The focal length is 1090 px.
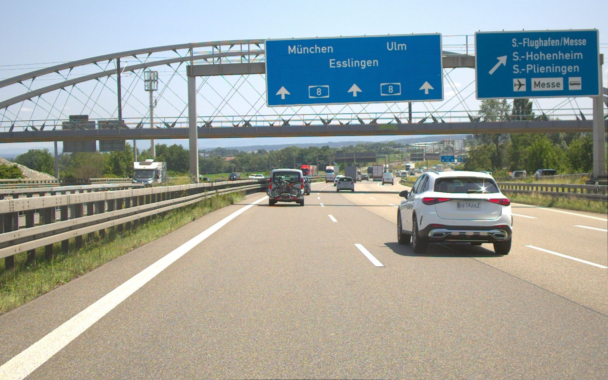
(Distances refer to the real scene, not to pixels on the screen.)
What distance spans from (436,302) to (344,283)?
2466 millimetres

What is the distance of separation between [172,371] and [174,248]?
14.4 meters

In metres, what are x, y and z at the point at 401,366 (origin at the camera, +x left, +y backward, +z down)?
(-0.82, -8.94, 1.48)

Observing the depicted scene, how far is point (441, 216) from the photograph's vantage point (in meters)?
19.5

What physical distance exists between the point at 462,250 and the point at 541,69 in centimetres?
3925

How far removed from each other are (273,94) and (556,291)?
4245cm

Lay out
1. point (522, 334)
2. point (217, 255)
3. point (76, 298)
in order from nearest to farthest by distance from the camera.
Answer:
point (522, 334) < point (76, 298) < point (217, 255)

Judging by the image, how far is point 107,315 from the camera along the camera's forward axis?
11.9 m

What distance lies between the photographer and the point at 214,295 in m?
14.0

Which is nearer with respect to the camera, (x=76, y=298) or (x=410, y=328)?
(x=410, y=328)

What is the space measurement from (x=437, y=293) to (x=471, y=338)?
3981 millimetres

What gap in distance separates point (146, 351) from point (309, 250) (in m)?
13.1

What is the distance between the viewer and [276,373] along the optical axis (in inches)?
336

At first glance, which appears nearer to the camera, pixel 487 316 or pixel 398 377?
pixel 398 377

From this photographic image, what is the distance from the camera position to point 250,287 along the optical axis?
49.1ft

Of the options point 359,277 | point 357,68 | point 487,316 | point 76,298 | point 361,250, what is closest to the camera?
point 487,316

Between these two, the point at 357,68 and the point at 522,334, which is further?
the point at 357,68

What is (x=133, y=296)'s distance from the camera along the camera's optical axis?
13.7 m

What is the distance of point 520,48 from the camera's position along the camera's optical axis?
56576 mm

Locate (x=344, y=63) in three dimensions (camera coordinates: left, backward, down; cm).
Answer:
(-223, -5671, -636)

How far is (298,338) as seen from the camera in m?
10.3

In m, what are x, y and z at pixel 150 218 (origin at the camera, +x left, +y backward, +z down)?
(3.75, -26.81, 0.79)

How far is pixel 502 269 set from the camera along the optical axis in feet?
60.4
